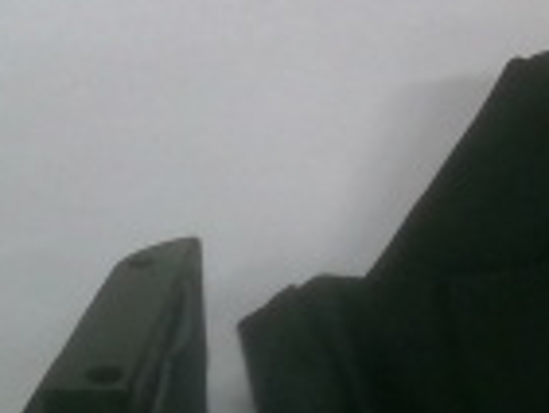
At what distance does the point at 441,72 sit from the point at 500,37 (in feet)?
0.107

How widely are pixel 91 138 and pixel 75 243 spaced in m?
0.027

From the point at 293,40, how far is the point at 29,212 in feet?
0.288

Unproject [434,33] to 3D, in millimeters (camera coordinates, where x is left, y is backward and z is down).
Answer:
(-45, -240, -49)

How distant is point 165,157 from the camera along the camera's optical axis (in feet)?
0.584

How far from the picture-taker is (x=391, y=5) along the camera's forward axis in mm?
241

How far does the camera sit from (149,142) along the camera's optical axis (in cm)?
17.9

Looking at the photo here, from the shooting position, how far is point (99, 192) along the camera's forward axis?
6.56 inches

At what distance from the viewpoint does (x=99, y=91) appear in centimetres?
18.4

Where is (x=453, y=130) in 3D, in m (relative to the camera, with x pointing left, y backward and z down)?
(-0.046, -0.215, -0.019)

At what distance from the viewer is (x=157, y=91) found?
18.9cm

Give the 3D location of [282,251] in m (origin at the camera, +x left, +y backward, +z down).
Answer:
(-0.002, -0.172, 0.009)

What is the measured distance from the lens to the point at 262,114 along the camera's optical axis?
0.196 meters

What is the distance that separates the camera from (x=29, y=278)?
5.90 inches

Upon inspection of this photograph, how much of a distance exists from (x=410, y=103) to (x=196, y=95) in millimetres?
57

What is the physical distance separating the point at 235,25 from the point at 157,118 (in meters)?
0.042

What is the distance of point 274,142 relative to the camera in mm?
191

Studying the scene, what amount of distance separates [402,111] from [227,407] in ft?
0.331
